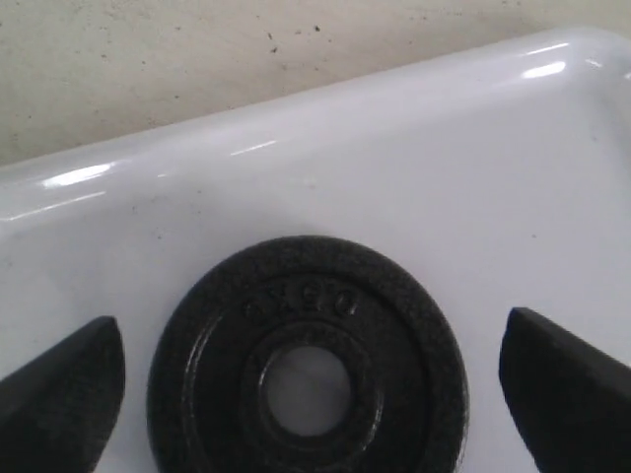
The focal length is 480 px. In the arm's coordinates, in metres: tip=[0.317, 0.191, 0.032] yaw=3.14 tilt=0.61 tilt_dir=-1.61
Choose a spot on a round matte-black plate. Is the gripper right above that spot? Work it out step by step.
Round matte-black plate: at (399, 335)
Going straight down, the gripper lands at: (315, 350)
Gap right in the picture ≈ 0.024 m
Gap up in the picture ≈ 0.004 m
Picture right, in the arm's axes = (cos(yaw), sin(yaw)) = (cos(3.14), sin(3.14)) = (-1.000, 0.002)
Picture up, in the arm's axes = (-sin(yaw), cos(yaw)) = (-0.002, -1.000)
Move = gap right · picture right + gap up · picture up = 0.024 · (-1.000, 0.002) + 0.004 · (-0.002, -1.000) = (-0.024, -0.004) m
New position = tip + move = (0.317, 0.191) + (-0.024, -0.004) = (0.293, 0.187) m
Distance to move = √((-0.024)² + (-0.004)²) = 0.024 m
Lined up (within 0.02 m)? 0.024 ≥ 0.02, so no
